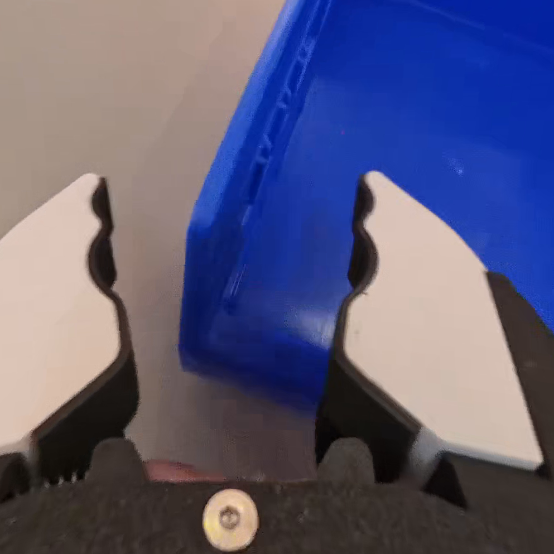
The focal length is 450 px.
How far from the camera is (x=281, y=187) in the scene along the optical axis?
21.7 centimetres

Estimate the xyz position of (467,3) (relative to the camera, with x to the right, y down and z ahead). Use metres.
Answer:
(0.125, -0.185, 0.286)

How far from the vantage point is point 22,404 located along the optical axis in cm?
6.5

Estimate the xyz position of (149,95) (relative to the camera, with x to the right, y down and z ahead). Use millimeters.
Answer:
(-69, -98, 221)

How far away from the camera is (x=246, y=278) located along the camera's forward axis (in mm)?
197

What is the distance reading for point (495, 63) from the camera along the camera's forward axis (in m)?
0.287

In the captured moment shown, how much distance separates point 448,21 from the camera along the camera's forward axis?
0.294 metres

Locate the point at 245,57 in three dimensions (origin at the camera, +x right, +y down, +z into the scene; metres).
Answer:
(-0.019, -0.130, 0.245)

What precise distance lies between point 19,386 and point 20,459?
0.011 metres

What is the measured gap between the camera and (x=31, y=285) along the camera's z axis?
0.082 meters

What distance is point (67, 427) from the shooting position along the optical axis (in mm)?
65

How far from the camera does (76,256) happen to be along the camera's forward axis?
8.9cm

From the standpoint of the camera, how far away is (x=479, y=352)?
0.079m
